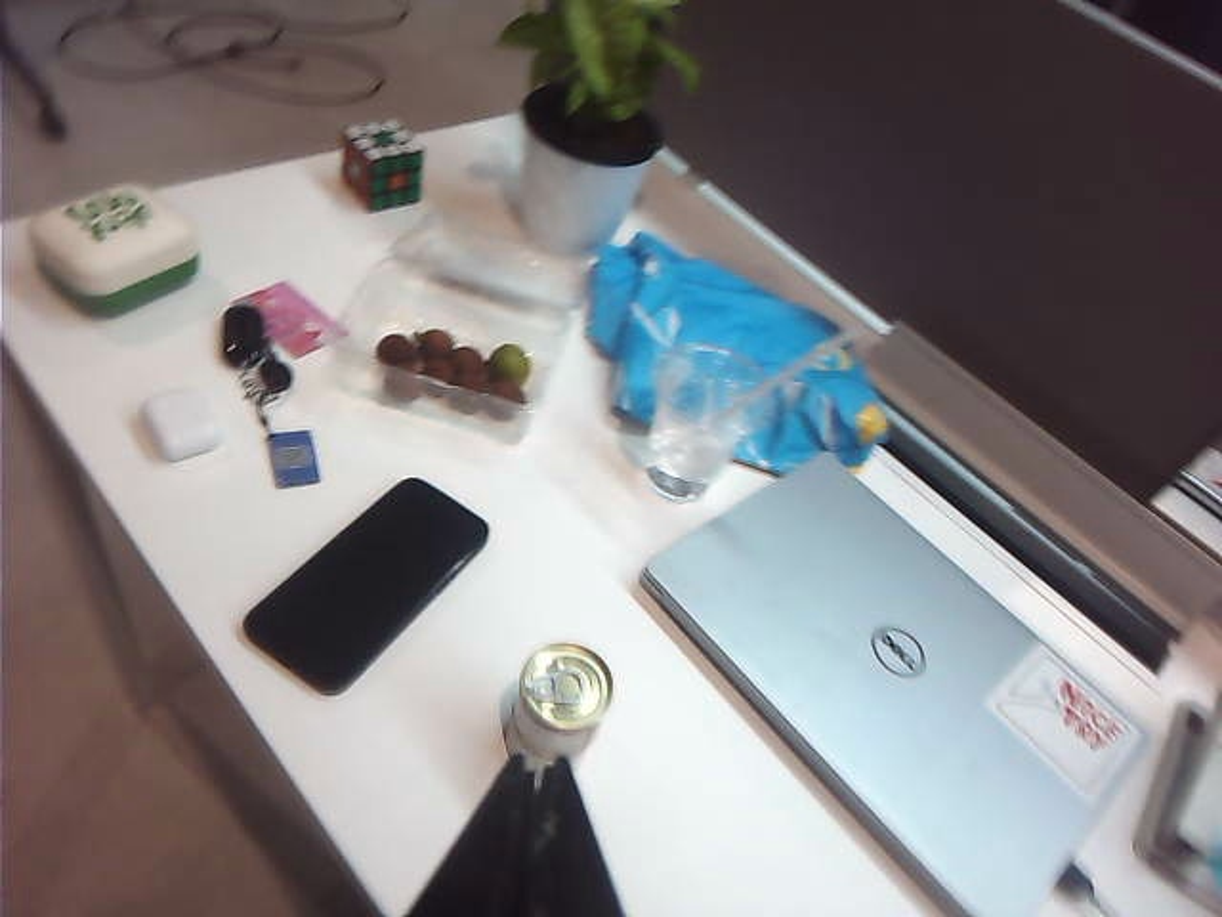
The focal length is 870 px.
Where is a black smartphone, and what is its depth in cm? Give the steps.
Position in the image: (350, 600)
Edge pixels: (283, 665), (449, 499)
Size in the image = √((449 − 283)² + (665 − 499)²) = 235 px
True size ≈ 16.2 cm
Distance = focal length × true size / size in the image = 870 × 16.2 / 235 = 60.0 cm
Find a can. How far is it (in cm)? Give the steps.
Position in the image: (562, 698)
Edge pixels: (544, 761), (576, 645)
Size in the image = √((576 − 544)² + (761 − 645)²) = 120 px
True size ≈ 6.9 cm
Distance = focal length × true size / size in the image = 870 × 6.9 / 120 = 50.0 cm
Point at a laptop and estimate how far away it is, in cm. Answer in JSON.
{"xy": [965, 744], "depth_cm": 59.1}
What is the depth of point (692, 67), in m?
0.81
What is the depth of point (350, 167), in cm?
86.9
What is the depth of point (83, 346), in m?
0.68
